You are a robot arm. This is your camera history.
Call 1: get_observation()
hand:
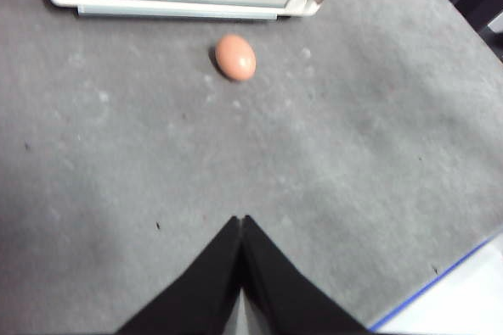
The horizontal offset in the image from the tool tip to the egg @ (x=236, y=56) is 8mm to the left.
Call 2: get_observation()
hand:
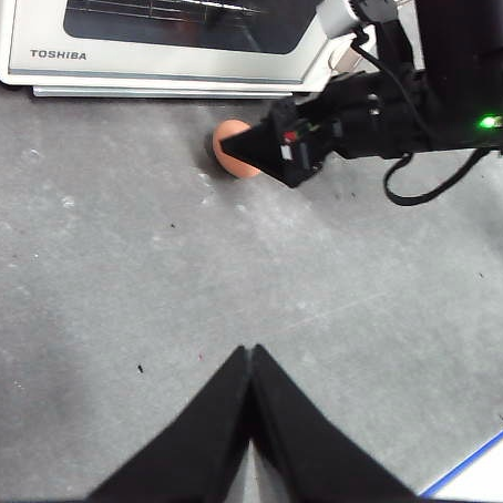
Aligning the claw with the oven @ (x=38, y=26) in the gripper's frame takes 149mm to the left and 85mm up.
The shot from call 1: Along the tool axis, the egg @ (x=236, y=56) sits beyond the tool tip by 345mm.
